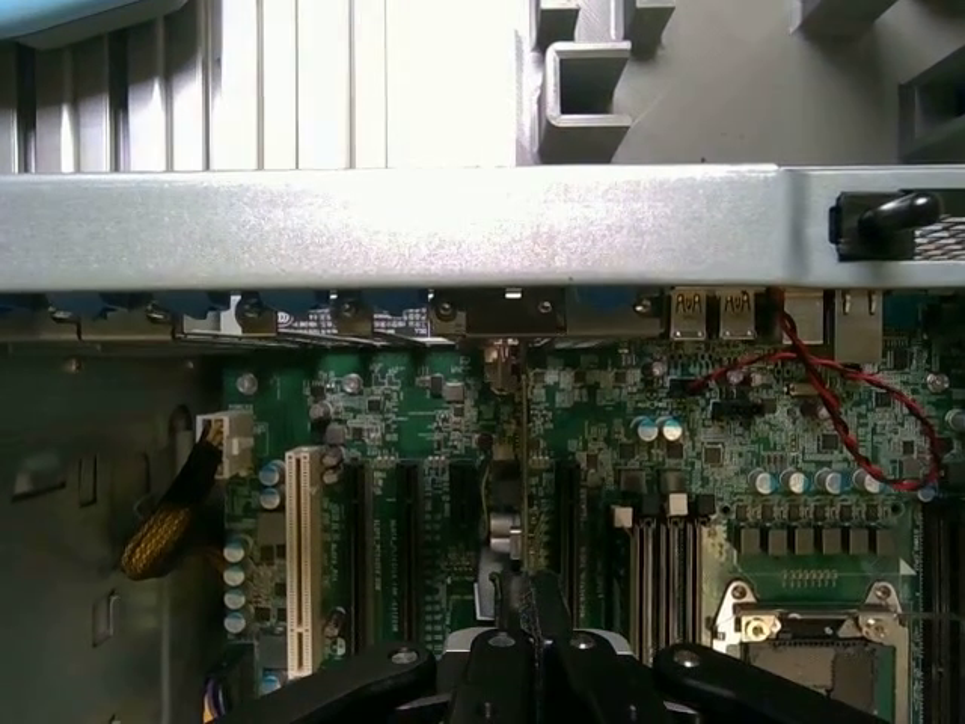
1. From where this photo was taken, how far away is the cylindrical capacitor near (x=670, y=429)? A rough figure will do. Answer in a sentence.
From the lens, the cylindrical capacitor near (x=670, y=429) is about 0.22 metres away.
